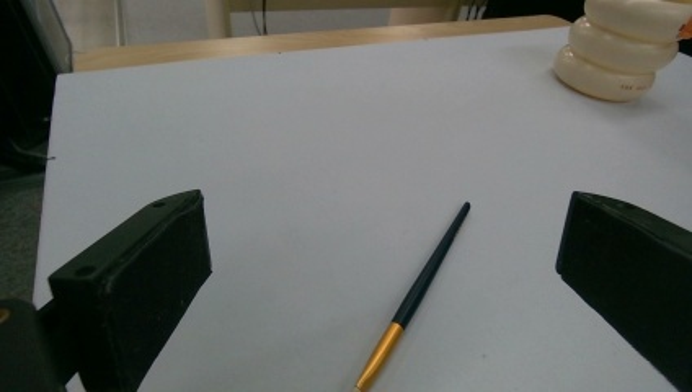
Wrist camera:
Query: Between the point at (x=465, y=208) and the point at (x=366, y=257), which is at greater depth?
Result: the point at (x=465, y=208)
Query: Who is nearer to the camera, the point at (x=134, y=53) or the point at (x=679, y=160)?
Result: the point at (x=679, y=160)
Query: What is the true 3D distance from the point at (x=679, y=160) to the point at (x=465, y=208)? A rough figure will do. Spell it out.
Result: two hundred forty-two millimetres
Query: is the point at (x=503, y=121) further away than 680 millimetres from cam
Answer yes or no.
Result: no
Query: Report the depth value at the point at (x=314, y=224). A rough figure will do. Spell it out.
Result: two hundred seventeen millimetres
